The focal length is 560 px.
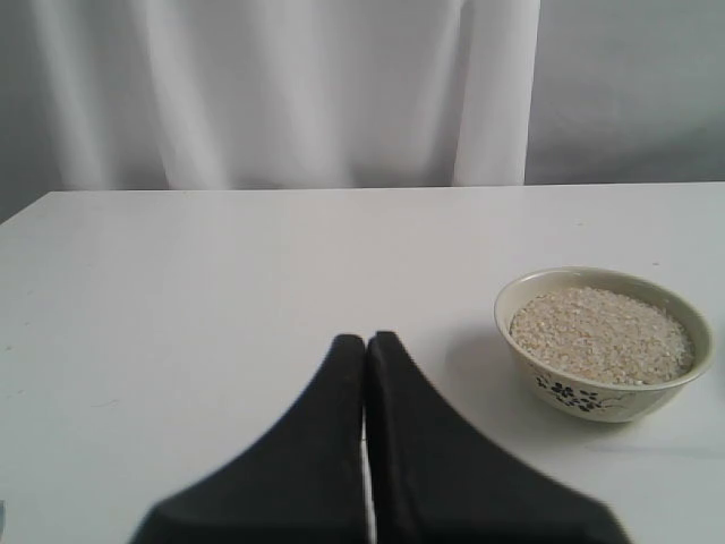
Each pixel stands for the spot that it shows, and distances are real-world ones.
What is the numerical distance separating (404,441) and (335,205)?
578mm

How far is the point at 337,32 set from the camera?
0.64 m

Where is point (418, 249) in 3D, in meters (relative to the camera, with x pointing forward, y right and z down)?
(0.541, 0.057, 0.003)

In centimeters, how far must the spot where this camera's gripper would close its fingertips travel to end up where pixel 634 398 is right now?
23.1

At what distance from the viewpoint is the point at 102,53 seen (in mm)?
648

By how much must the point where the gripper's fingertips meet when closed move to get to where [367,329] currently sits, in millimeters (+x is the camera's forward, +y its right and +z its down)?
(313, 4, 32)

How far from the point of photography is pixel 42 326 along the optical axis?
0.44 m

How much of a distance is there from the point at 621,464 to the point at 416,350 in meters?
0.15

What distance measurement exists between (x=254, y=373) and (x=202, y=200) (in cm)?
33.9

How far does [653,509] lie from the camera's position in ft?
0.92

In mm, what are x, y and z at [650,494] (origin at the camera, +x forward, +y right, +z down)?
(290, 150, 128)

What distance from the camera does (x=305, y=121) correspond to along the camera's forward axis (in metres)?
0.68

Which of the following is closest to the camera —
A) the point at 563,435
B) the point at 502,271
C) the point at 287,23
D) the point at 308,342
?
the point at 563,435

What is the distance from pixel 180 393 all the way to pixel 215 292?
0.13 metres

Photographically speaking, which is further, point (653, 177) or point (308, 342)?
point (653, 177)

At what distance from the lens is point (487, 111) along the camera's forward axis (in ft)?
2.15

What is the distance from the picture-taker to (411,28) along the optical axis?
2.082 ft

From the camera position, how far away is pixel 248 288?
0.49 metres

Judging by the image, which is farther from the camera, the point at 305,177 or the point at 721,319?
the point at 305,177

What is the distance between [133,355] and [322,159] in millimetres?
375

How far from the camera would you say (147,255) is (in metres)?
0.55

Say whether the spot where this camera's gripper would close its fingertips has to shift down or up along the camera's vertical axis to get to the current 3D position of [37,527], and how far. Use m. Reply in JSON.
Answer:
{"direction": "down", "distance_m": 0.107}

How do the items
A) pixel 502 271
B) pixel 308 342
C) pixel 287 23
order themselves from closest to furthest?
pixel 308 342 < pixel 502 271 < pixel 287 23

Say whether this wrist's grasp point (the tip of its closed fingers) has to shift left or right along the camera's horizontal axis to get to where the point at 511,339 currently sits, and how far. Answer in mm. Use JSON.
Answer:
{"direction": "right", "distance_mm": 90}

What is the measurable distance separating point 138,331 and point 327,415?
0.39 meters

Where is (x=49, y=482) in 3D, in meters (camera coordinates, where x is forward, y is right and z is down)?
(0.304, -0.168, 0.127)
